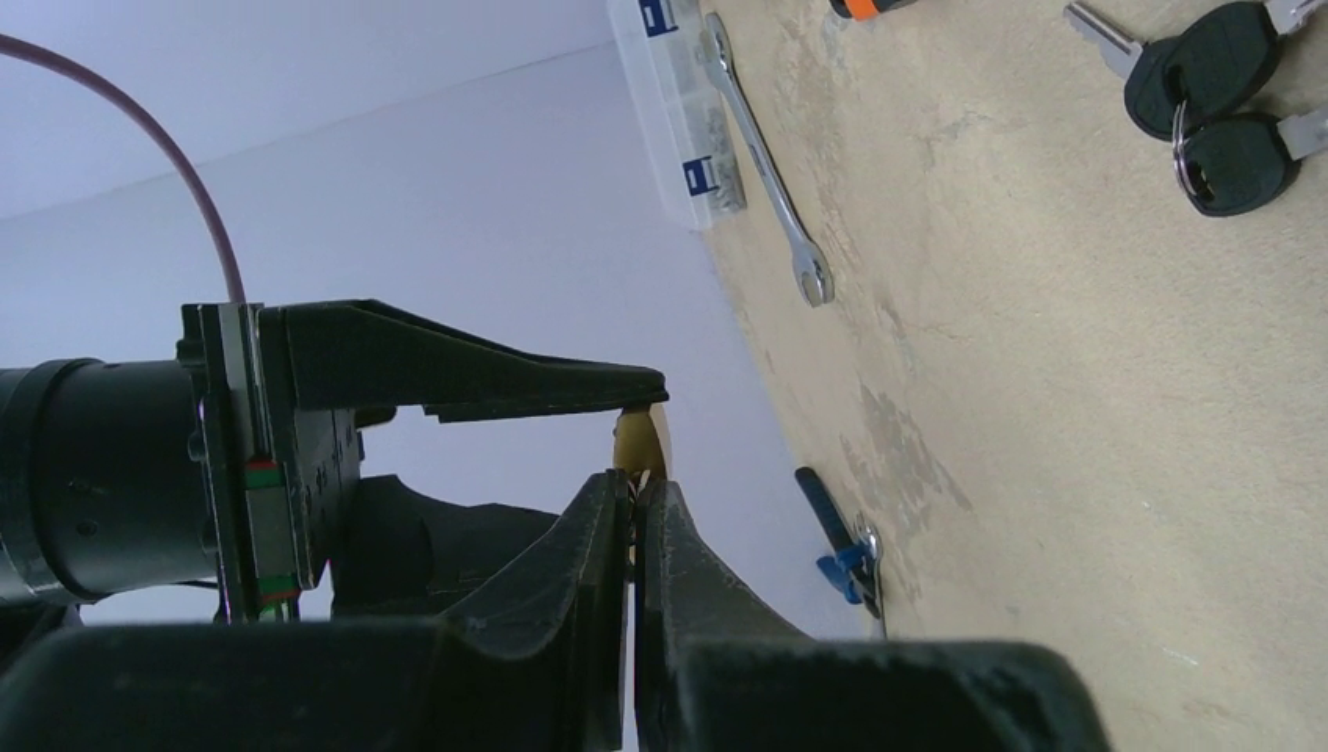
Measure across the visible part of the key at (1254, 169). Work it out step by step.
True size ≈ 2.1 cm
Edge pixels: (1249, 113), (1258, 207)
Size in pixels = √((1258 − 1249)² + (207 − 113)²) = 94 px
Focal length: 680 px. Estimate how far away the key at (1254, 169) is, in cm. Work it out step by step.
Depth = focal length × true size ÷ size in pixels = 680 × 2.1 ÷ 94 = 15.2 cm
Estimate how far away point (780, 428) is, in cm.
70.1
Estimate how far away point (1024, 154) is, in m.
0.22
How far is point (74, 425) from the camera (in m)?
0.15
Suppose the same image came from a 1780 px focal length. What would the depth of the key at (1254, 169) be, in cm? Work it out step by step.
Depth = focal length × true size ÷ size in pixels = 1780 × 2.1 ÷ 94 = 39.8 cm
